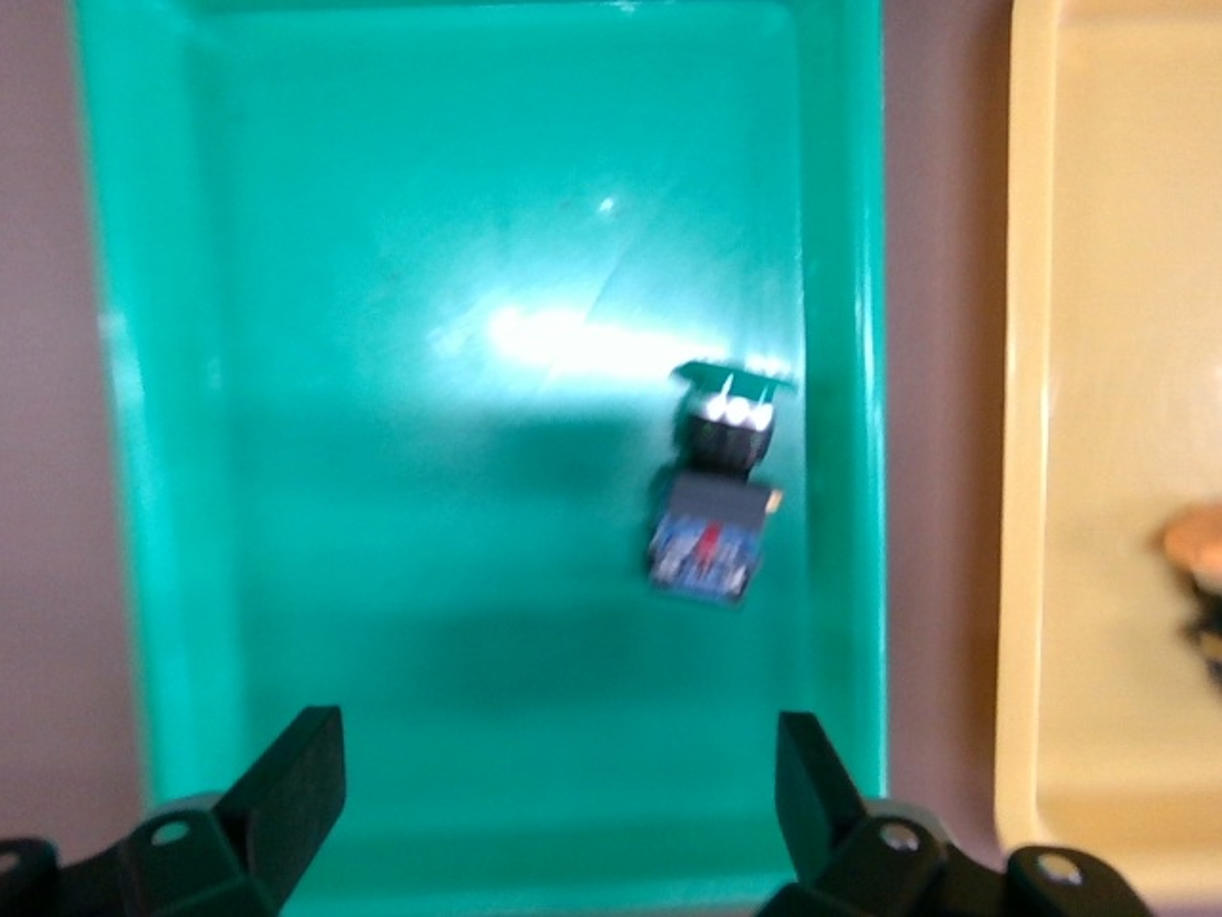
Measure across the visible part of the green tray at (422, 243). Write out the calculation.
Physical size ≈ 25.2 cm
Opposite edges: (120, 459), (882, 453)
Size in the image = sqrt((882 - 120)^2 + (459 - 453)^2) = 762 px
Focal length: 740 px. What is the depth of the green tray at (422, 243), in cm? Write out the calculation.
Distance = focal length * physical size / size in the image = 740 * 25.2 / 762 = 24.5 cm
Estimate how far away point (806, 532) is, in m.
0.272
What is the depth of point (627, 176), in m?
0.259
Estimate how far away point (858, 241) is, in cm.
24.5
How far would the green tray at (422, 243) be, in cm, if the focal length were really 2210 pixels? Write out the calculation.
Distance = focal length * physical size / size in the image = 2210 * 25.2 / 762 = 73.1 cm
